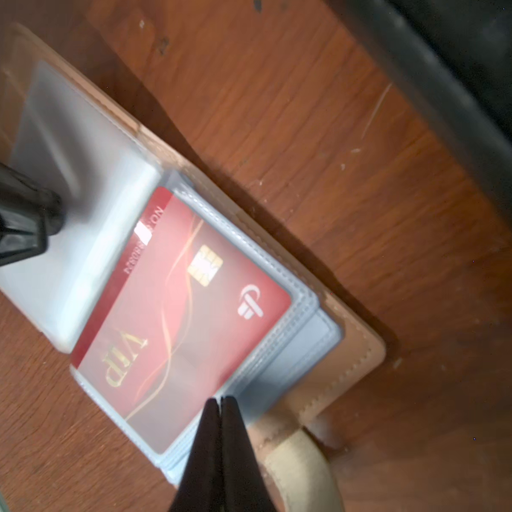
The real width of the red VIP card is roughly 56 millimeters.
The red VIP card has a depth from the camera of 101 millimeters.
